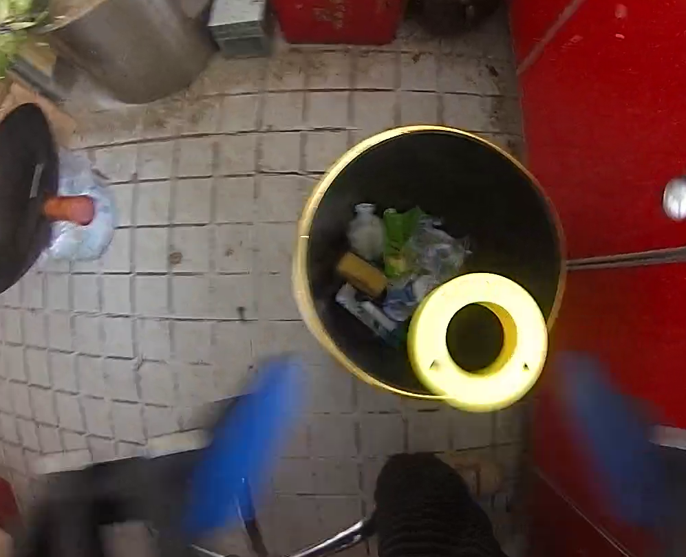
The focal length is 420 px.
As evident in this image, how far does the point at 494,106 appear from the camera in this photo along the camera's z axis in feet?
2.740

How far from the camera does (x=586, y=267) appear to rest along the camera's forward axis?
0.516 metres

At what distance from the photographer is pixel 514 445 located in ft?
2.699

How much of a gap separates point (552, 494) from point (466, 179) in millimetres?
597

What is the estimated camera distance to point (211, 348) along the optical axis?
33.64 inches

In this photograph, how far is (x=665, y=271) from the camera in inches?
13.48

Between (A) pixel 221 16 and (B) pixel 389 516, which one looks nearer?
(B) pixel 389 516

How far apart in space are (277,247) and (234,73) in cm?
41.5

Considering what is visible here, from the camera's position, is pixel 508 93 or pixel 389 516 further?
pixel 508 93

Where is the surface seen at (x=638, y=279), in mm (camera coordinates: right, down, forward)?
(329, 7, 392)

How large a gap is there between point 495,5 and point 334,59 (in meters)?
0.372

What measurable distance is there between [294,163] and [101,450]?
2.727 feet

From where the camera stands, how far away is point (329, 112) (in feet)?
2.797

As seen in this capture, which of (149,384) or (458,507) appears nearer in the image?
(458,507)

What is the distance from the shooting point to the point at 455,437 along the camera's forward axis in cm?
83.1

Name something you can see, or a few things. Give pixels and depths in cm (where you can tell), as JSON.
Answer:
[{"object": "yellow ring spool", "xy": [478, 351]}, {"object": "black lid", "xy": [10, 207]}, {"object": "steel pot", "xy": [142, 28], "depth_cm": 62.1}]

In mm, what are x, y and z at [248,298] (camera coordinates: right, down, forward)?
(-195, 43, 854)

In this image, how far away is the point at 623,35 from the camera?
0.357 metres
